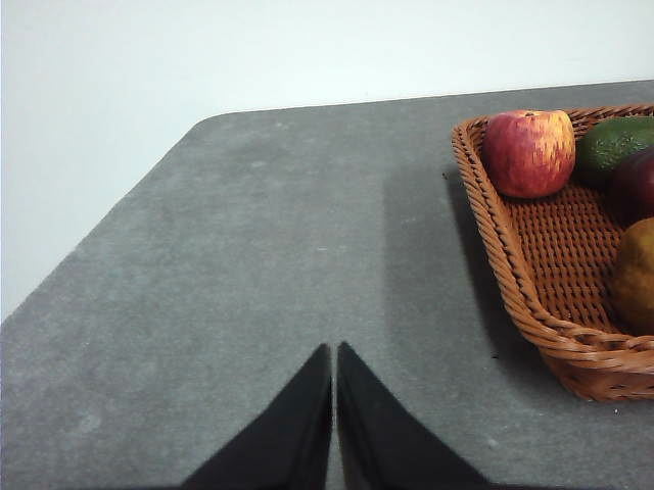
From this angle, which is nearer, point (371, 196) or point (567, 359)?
point (567, 359)

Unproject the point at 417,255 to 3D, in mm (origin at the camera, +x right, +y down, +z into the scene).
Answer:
(63, 8, 355)

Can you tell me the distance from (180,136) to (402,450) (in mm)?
760

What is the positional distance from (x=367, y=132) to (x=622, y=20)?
384 mm

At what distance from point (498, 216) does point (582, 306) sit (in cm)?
7.3

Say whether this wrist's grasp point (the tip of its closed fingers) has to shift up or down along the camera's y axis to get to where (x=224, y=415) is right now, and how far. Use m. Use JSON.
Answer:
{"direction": "down", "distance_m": 0.061}

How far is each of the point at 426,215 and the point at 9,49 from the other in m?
0.70

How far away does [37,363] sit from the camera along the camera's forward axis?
0.29 metres

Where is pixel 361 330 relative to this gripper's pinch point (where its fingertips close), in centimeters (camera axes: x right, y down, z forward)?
(1.6, 2.4, 17.0)

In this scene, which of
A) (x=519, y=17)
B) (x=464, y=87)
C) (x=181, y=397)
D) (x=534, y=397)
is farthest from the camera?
(x=464, y=87)

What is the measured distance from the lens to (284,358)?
279 millimetres

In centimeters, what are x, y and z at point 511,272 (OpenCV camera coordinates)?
(9.1, 1.4, 24.0)

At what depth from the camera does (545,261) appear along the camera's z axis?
1.038 feet

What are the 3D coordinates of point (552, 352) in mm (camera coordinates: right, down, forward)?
(92, 45, 197)

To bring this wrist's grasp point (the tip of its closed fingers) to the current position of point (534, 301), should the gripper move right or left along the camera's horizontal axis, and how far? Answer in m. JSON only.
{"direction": "right", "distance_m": 0.093}

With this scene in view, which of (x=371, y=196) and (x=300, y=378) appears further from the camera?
(x=371, y=196)

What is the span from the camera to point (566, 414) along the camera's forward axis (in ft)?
0.76

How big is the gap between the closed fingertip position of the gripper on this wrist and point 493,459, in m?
0.14

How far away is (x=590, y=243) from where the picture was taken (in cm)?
32.7

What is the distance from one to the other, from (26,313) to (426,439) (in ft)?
1.17

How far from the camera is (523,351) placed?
0.873 ft

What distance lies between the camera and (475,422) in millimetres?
231

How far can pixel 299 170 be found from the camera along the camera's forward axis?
0.51 m

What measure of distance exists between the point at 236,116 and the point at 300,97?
11.1cm

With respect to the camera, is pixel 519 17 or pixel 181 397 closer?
pixel 181 397

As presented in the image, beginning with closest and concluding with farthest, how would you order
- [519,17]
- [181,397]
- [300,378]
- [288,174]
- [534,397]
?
1. [300,378]
2. [534,397]
3. [181,397]
4. [288,174]
5. [519,17]

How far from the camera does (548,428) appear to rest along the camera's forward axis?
0.23 meters
